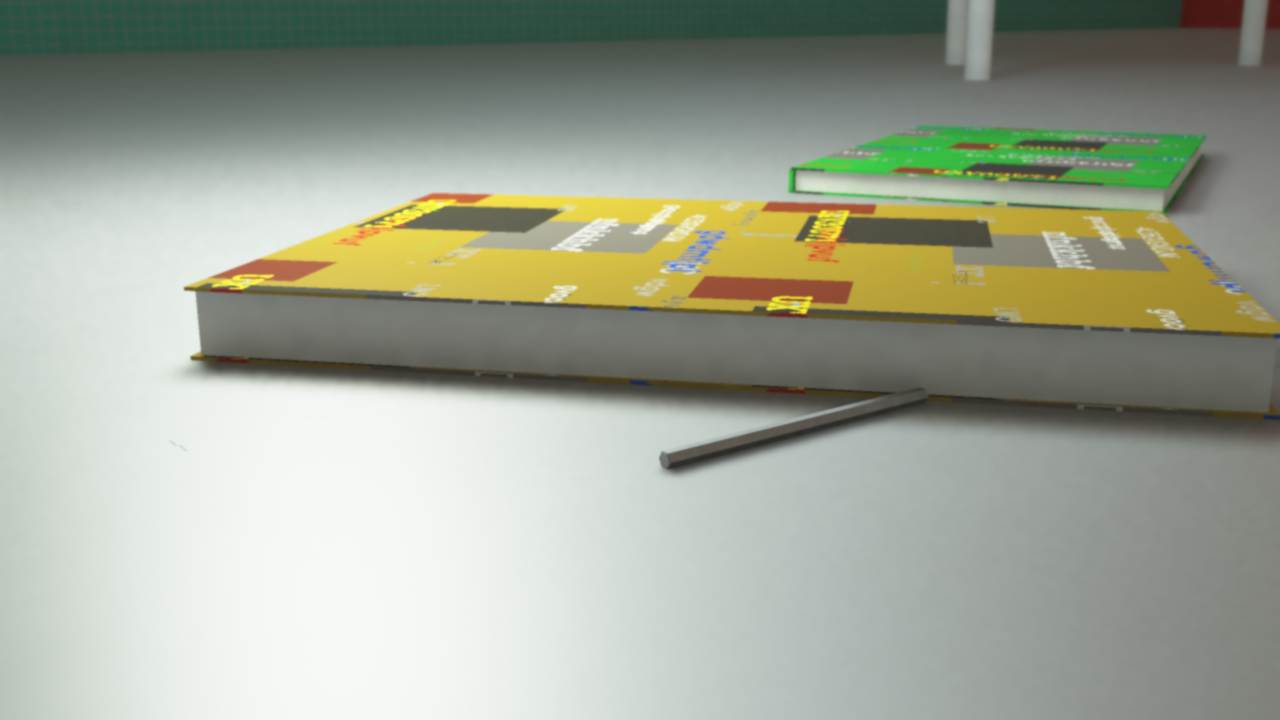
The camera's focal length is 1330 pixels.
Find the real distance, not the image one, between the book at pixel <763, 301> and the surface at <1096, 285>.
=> 8.0 cm
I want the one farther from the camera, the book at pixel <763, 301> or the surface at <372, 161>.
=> the surface at <372, 161>
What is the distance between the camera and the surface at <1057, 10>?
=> 396.1 cm
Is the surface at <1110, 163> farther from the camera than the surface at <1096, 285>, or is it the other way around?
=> the surface at <1110, 163>
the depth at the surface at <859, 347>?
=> 28.4 cm
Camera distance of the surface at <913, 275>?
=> 32.2 cm
